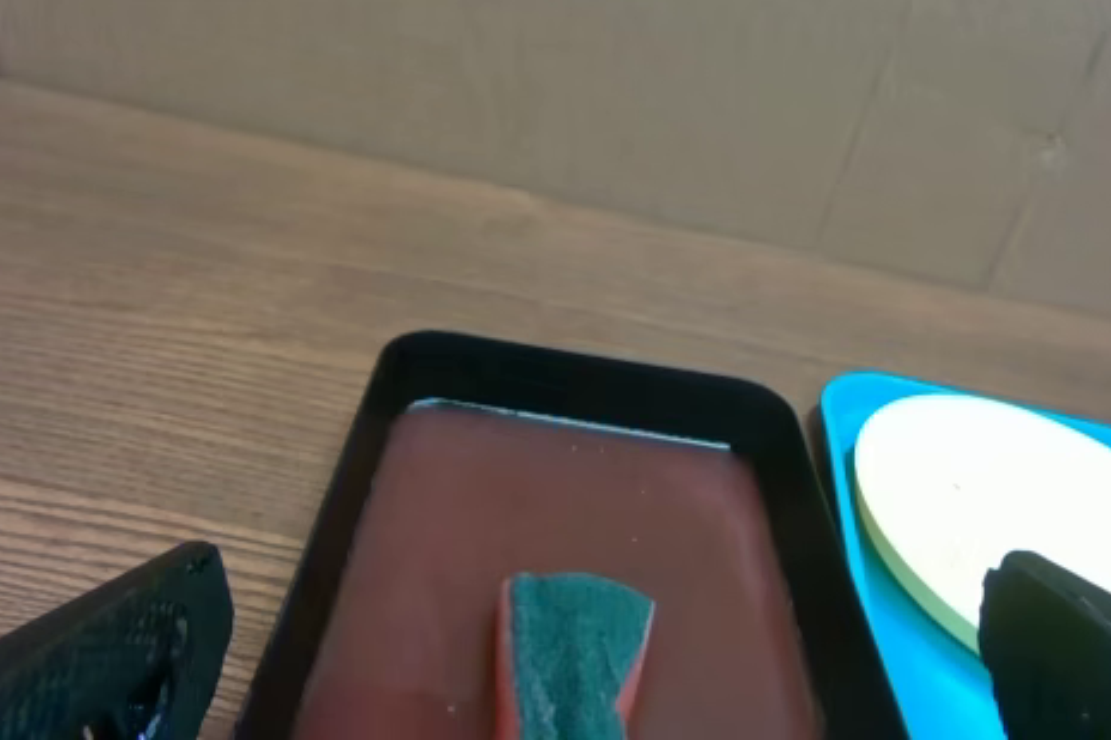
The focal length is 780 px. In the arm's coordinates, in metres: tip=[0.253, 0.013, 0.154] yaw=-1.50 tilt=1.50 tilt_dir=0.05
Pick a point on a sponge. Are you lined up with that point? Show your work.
Sponge: at (575, 619)
Spot straight below the gripper: below the image
Error right in the image ≈ 0.020 m
Error up in the image ≈ 0.104 m
Image right, in the arm's axes = (cos(yaw), sin(yaw)) = (cos(-1.50), sin(-1.50)) = (0.071, -0.997)
Image up, in the arm's axes = (-sin(yaw), cos(yaw)) = (0.997, 0.071)
Move = error right * image right + error up * image up = 0.020 * (0.071, -0.997) + 0.104 * (0.997, 0.071) = (0.105, -0.013) m
Target = tip + move = (0.253, 0.013) + (0.105, -0.013) = (0.358, 0.000) m
Length of the move = sqrt(0.105^2 + (-0.013)^2) = 0.106 m
Lined up (within 0.02 m)? 0.106 >= 0.02, so no
